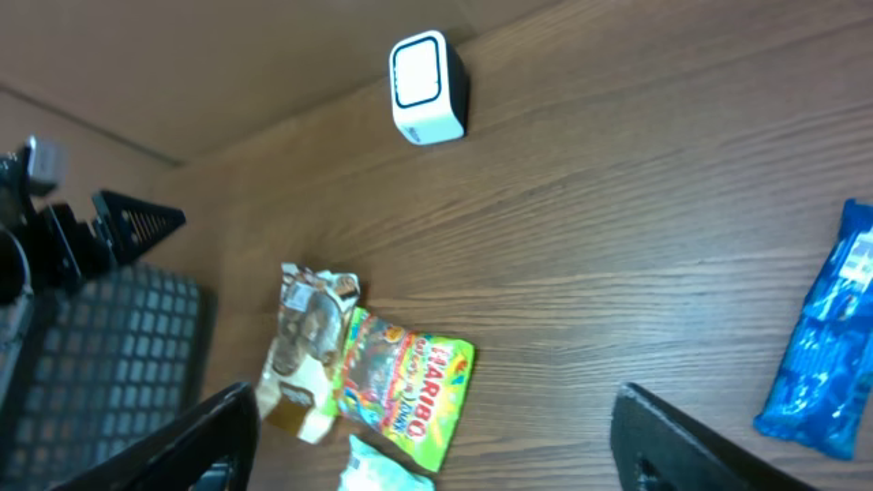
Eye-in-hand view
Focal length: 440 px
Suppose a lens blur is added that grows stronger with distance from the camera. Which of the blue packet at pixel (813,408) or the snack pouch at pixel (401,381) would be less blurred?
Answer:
The blue packet
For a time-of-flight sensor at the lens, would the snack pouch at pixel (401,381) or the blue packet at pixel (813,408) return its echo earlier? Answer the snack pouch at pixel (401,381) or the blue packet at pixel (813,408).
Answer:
The blue packet
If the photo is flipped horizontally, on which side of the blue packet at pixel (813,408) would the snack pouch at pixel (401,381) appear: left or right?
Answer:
Right
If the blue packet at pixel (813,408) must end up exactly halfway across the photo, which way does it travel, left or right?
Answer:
Left
